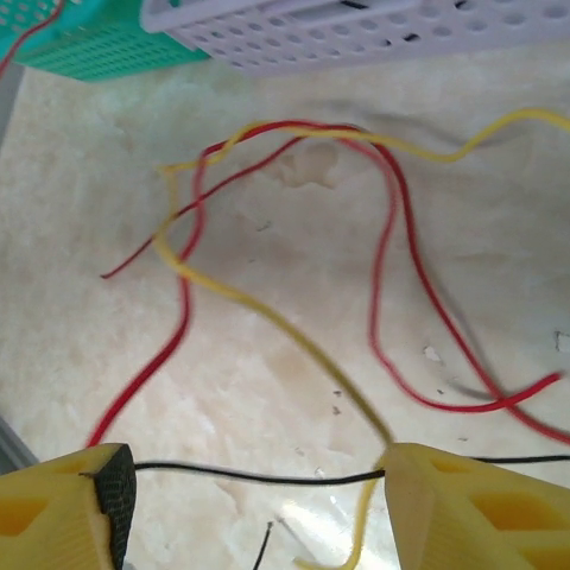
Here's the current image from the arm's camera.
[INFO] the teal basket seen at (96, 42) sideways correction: Left 11.3 cm.
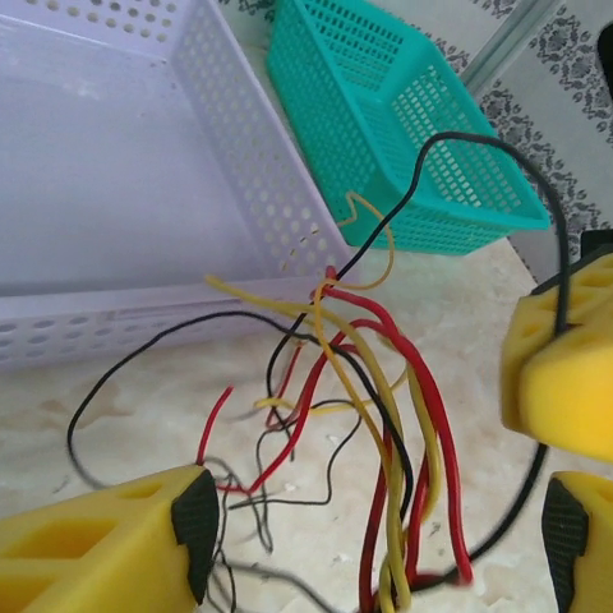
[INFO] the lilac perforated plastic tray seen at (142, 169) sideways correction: Left 18.6 cm.
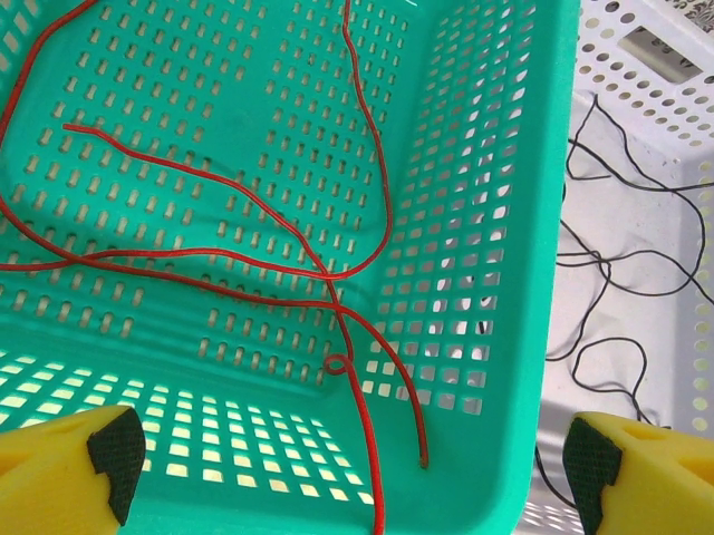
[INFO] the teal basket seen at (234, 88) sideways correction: Left 6.7 cm.
